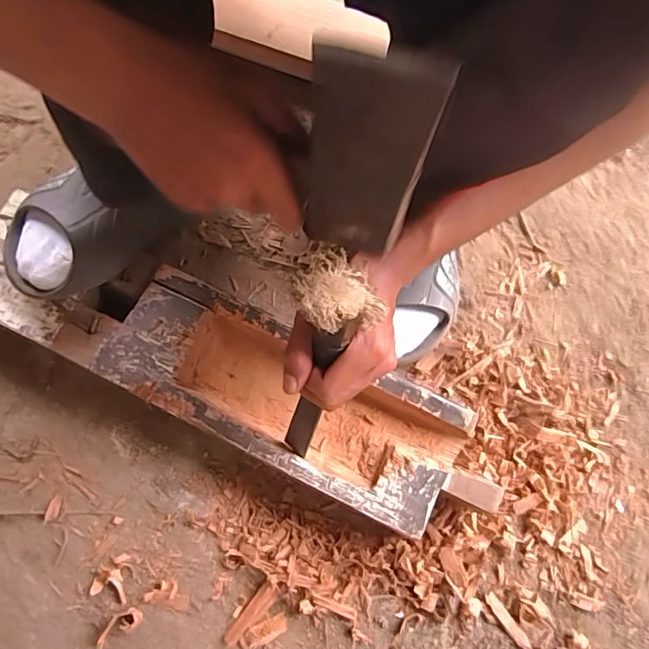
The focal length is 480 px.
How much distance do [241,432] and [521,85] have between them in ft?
1.156

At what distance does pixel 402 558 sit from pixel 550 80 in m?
0.416

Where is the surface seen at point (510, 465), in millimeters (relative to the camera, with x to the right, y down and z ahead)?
(192, 148, 510)

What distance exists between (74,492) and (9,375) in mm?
154

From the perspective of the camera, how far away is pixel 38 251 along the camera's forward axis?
45.6cm

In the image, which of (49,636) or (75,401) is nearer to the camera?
(49,636)

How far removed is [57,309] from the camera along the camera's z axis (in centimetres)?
48.0

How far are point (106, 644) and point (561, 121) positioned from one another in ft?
1.849

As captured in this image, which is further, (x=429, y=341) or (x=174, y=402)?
(x=429, y=341)

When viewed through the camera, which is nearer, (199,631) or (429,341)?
(199,631)

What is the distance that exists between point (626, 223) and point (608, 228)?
0.077ft

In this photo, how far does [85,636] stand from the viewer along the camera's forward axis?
1.424ft

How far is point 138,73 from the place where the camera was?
0.835 feet

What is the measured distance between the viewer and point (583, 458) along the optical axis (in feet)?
1.715

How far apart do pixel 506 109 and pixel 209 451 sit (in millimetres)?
406

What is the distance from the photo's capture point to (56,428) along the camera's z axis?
496mm

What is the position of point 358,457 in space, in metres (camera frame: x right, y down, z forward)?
(0.033, 0.132, 0.477)

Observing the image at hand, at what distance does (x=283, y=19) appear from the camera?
64.1 cm

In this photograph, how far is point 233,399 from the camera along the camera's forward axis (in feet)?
1.615

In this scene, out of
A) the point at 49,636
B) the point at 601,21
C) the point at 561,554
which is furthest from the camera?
the point at 561,554

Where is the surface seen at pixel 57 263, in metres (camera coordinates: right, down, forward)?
(-0.260, -0.059, 0.454)

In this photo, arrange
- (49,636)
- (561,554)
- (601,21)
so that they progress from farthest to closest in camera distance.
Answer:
1. (561,554)
2. (49,636)
3. (601,21)

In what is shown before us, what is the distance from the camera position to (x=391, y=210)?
265mm
